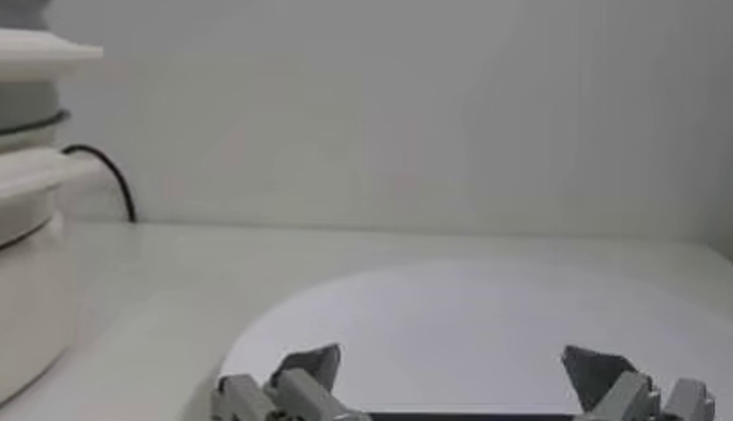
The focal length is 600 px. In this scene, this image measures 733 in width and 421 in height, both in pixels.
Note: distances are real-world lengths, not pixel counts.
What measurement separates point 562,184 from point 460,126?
12.7 cm

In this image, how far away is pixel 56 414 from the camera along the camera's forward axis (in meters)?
0.325

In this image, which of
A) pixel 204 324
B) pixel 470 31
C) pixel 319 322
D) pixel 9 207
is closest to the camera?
pixel 9 207

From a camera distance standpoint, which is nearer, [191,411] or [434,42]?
[191,411]

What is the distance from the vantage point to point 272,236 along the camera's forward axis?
0.636 metres

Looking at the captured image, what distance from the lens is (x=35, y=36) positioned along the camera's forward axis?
0.303m

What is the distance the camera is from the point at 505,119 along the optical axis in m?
0.616

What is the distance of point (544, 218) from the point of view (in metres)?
0.637

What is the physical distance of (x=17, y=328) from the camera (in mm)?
331

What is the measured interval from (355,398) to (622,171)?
1.411ft

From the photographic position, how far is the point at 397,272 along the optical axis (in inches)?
17.74

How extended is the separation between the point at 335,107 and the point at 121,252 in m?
0.252

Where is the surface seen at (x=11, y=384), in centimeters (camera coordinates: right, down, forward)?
(-18.5, 9.2, 33.0)

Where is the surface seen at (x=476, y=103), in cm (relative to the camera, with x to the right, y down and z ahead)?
(11.5, -11.1, 61.5)

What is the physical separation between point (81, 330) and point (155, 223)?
27.1cm

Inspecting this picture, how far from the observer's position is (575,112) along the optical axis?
60.6 centimetres

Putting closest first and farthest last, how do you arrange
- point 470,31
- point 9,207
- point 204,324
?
point 9,207 < point 204,324 < point 470,31

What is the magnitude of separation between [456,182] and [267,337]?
34.2 cm

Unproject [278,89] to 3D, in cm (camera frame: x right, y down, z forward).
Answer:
(-9.0, -12.6, 63.7)

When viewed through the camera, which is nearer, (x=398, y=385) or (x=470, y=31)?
(x=398, y=385)

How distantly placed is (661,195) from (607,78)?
141 millimetres

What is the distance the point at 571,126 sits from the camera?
24.02 inches

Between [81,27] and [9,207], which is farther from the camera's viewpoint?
[81,27]
